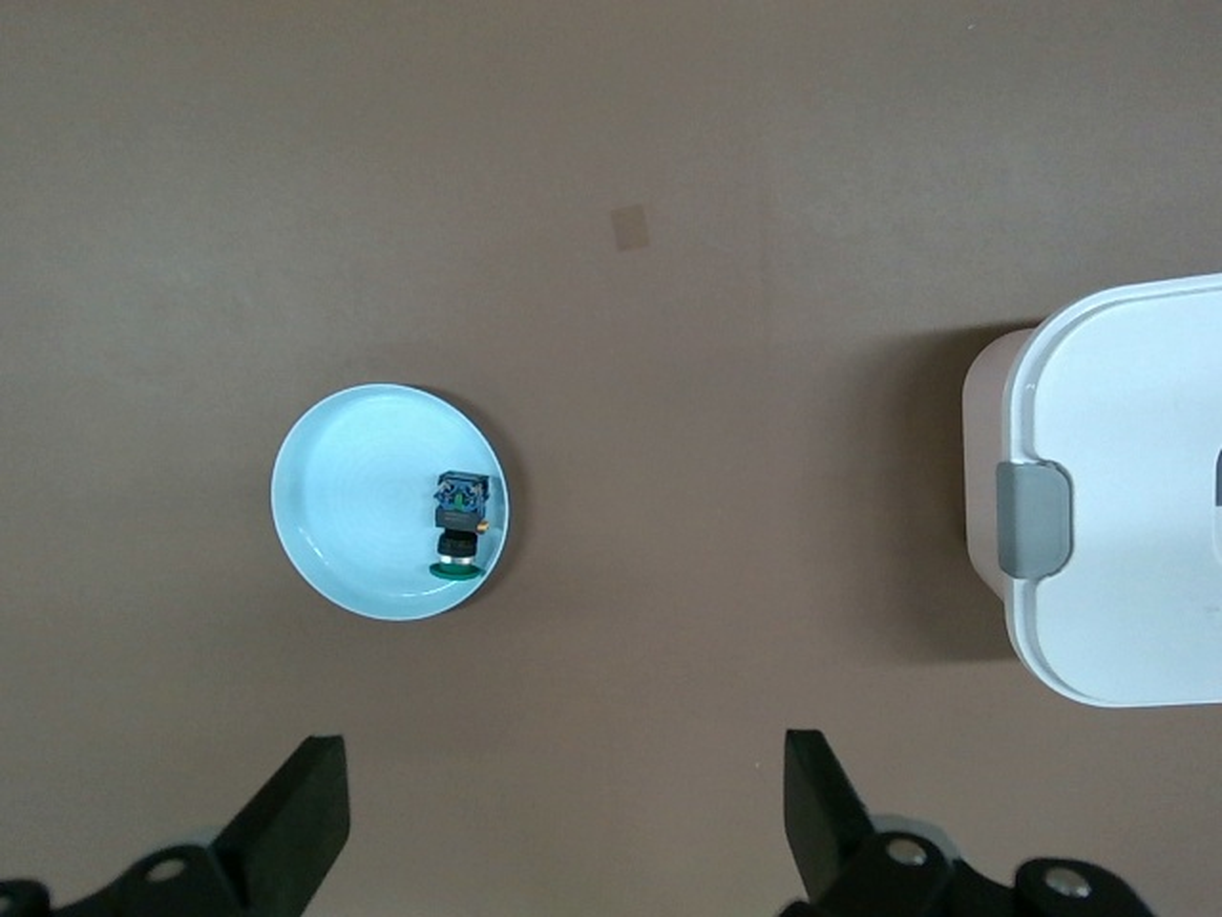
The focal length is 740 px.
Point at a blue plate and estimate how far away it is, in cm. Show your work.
Pixel: (363, 459)
Opposite edges: (303, 416), (476, 589)
Size in the image = sqrt((476 - 303)^2 + (589 - 416)^2) = 245 px
Real size: about 18.6 cm
Depth = focal length * real size / size in the image = 740 * 18.6 / 245 = 56.2 cm
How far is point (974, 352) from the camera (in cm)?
53.3
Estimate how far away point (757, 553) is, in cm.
56.8
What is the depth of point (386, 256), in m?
0.550
